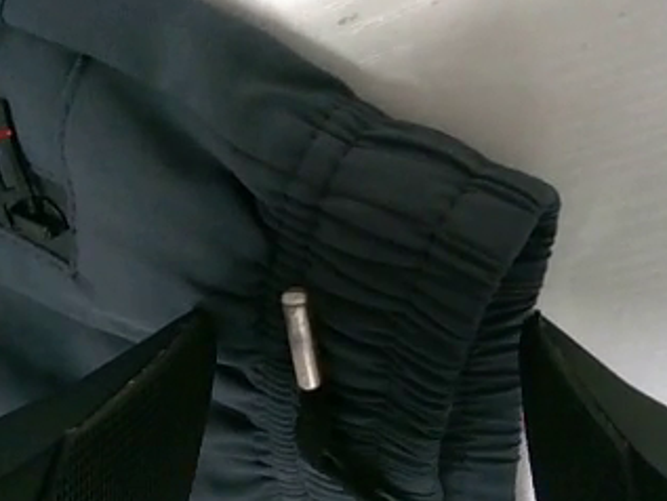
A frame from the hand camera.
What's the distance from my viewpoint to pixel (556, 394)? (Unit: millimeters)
115 mm
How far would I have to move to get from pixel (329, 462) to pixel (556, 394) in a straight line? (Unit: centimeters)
6.8 cm
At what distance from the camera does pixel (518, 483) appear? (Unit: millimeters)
185 mm
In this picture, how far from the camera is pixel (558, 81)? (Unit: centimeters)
13.2 cm
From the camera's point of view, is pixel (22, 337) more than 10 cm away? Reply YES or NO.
YES
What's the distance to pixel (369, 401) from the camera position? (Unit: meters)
0.160 m
